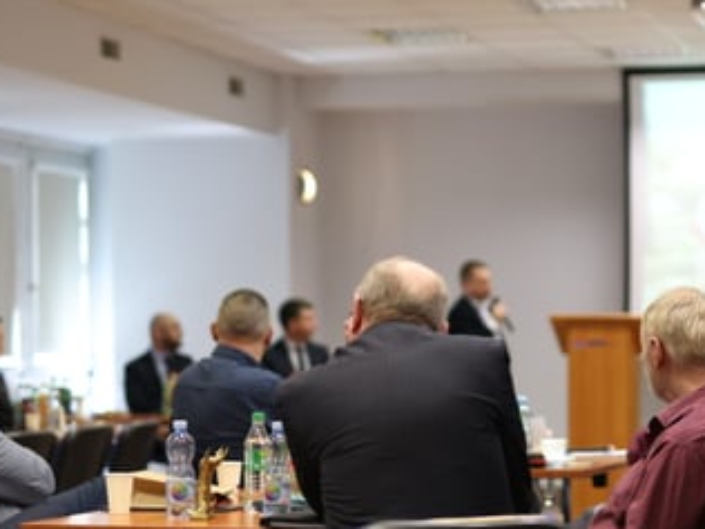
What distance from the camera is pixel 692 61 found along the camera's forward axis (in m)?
16.4

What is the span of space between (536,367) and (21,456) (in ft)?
42.6

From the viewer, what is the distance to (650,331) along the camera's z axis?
17.3ft

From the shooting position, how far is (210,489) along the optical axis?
5071mm

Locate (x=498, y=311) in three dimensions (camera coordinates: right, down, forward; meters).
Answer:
(1.05, 0.33, 15.16)

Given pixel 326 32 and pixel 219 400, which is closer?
pixel 219 400

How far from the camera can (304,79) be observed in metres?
17.6

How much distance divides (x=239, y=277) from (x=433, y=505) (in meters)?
12.9

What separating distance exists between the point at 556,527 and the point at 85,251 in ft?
46.9

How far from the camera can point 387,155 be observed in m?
18.6

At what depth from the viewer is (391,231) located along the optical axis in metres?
18.5

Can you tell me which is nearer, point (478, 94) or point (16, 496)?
point (16, 496)

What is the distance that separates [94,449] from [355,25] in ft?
20.3

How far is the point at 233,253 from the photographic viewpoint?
17317mm

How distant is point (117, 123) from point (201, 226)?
4.77ft

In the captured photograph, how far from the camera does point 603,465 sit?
24.1 feet

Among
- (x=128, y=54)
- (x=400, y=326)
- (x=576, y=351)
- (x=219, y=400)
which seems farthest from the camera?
(x=128, y=54)

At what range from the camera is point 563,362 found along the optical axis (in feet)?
59.2

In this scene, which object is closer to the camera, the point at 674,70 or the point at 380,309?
the point at 380,309

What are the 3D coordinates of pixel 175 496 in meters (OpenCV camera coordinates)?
(-0.42, 0.55, 5.04)

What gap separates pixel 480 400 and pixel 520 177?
13.8 metres

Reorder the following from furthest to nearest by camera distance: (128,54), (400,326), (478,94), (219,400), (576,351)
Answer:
(478,94), (128,54), (576,351), (219,400), (400,326)

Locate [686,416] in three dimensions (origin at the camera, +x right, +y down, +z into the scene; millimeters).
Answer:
(800, 363, 5028)
